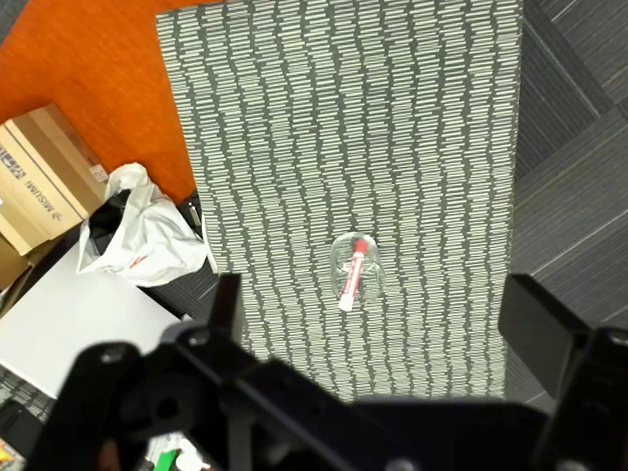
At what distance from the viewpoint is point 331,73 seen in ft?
2.172

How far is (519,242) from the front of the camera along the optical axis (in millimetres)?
1474

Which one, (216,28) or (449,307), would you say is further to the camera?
(449,307)

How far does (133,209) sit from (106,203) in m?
0.121

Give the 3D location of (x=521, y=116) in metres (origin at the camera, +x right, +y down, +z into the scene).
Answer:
(0.544, -0.314, 1.312)

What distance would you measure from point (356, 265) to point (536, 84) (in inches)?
32.41

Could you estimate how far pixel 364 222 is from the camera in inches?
30.06

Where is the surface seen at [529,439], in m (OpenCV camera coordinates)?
(0.038, 0.036, 0.088)

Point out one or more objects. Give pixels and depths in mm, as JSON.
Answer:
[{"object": "white bag", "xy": [152, 242], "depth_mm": 1215}, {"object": "marker", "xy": [352, 277], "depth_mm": 787}]

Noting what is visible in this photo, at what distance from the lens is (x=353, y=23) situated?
24.97 inches

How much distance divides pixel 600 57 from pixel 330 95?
916mm

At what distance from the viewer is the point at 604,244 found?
4.819 ft

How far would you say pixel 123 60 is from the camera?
45.84 inches

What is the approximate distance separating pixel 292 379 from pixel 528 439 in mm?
43

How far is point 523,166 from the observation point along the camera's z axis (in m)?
1.373

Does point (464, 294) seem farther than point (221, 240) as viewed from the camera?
Yes

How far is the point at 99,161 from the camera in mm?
1282

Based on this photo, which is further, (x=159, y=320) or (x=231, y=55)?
(x=159, y=320)
